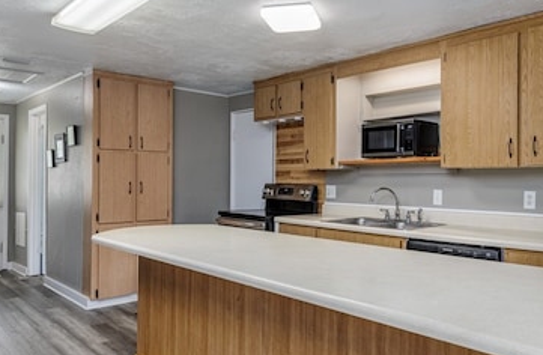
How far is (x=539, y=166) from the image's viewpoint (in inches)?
114

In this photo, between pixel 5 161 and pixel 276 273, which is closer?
pixel 276 273

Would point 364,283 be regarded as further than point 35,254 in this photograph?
No

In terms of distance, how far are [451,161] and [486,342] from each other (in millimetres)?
2571

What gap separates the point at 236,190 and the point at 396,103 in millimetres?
2332

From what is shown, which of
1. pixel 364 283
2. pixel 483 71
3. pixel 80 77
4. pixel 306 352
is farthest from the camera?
pixel 80 77

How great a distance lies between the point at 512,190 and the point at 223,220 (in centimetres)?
272

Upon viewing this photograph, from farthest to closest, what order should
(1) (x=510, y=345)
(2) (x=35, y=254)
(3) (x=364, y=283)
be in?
(2) (x=35, y=254) > (3) (x=364, y=283) > (1) (x=510, y=345)

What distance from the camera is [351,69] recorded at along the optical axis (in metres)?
4.01

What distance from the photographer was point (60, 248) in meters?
5.23

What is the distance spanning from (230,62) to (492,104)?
2.21 metres

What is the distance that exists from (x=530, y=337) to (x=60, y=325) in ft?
13.2

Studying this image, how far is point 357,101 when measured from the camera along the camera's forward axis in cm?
425

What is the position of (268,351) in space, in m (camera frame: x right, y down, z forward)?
(-0.01, 0.71, 1.93)

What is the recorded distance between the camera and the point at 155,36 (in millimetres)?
3522

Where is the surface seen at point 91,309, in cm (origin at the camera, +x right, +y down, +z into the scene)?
(-168, 124, 455)

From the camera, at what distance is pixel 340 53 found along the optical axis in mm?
3837

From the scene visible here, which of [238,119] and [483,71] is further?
[238,119]

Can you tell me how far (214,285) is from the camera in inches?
87.8

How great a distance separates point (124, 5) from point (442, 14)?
6.15 feet

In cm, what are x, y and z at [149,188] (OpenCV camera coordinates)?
(-125, 12, 503)

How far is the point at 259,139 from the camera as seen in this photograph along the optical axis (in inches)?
217

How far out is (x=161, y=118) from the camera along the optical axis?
16.8 feet
